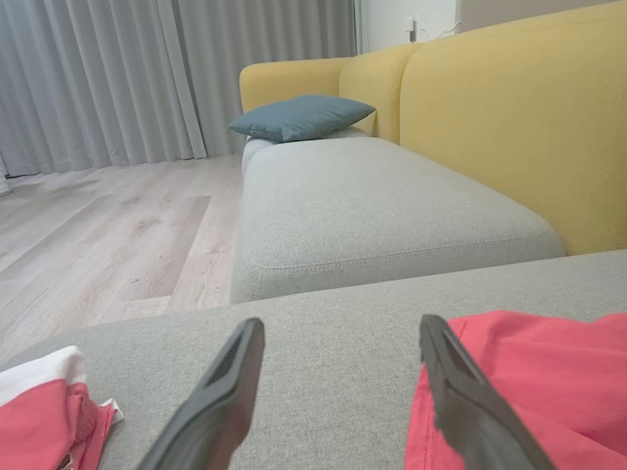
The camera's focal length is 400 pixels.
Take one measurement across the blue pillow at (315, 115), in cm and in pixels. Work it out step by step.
True size ≈ 65.6 cm
Opposite edges: (228, 125), (374, 110)
Size in the image = √((374 - 228)² + (125 - 110)²) = 147 px
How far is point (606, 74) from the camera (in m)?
0.592
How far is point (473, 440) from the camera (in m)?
0.075
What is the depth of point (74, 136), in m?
3.276
